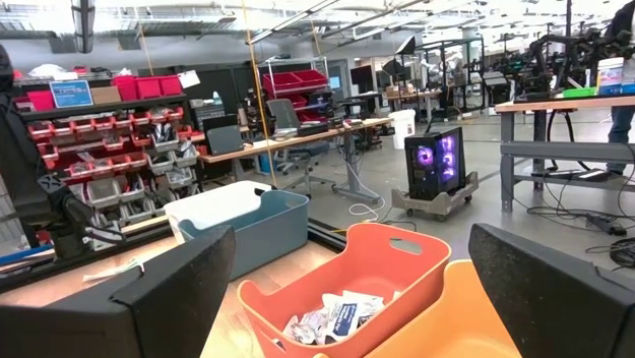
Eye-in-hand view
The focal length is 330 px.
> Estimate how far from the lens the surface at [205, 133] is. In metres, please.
2.129 metres.
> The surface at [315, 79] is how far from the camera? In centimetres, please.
407.8 centimetres.
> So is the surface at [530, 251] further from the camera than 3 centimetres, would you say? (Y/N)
Y.
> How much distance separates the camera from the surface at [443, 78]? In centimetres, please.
482.9 centimetres.
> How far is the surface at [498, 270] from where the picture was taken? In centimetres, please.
9.1 centimetres.
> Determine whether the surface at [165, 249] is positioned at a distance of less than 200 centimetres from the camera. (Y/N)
Y.
